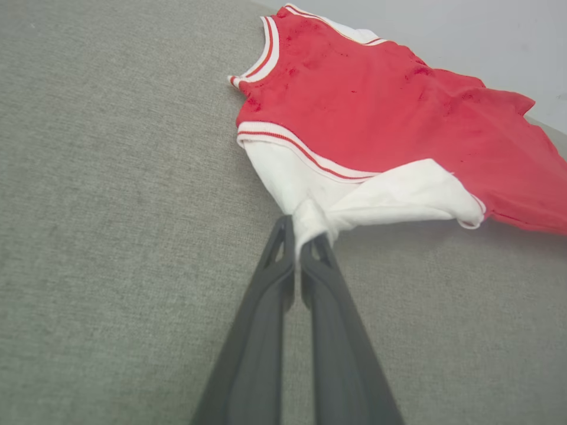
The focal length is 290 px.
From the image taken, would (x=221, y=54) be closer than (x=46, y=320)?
No

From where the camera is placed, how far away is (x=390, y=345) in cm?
16.3

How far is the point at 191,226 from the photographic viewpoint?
0.16m

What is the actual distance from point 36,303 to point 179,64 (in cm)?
18.9

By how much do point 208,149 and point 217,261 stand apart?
77mm

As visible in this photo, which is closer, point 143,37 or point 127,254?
point 127,254

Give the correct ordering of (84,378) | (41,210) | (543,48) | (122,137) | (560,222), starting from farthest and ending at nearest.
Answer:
1. (543,48)
2. (560,222)
3. (122,137)
4. (41,210)
5. (84,378)

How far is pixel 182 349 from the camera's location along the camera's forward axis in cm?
14.0

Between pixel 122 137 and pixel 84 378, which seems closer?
pixel 84 378

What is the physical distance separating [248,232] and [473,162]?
0.23 m

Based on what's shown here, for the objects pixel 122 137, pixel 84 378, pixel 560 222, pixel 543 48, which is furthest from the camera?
pixel 543 48

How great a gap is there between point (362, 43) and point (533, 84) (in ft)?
1.95

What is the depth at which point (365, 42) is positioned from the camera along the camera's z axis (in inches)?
13.19

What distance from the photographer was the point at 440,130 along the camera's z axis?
27.8 cm

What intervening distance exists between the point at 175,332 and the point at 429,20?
0.69 metres

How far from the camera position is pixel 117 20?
247 millimetres

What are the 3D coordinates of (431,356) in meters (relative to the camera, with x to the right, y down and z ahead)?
(0.088, 0.087, 0.165)

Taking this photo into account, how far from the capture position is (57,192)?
155mm

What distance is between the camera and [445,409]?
15.4 centimetres

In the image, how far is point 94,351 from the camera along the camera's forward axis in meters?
0.13

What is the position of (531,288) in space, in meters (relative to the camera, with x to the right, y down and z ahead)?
(0.198, 0.062, 0.209)

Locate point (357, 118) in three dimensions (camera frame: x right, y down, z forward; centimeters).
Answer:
(6.3, -8.0, 23.7)

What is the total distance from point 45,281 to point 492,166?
348 mm
